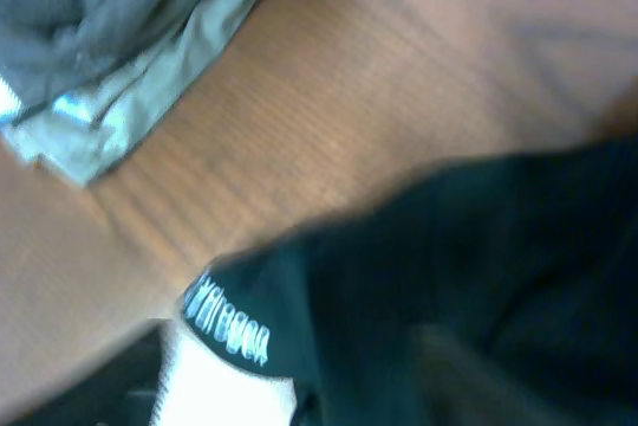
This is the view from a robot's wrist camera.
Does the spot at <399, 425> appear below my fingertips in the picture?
Yes.
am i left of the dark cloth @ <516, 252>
Yes.
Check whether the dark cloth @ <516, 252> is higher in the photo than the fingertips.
Yes.
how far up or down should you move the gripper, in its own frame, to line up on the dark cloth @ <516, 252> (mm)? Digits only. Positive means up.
-30
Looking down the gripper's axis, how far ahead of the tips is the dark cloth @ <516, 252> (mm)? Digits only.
99
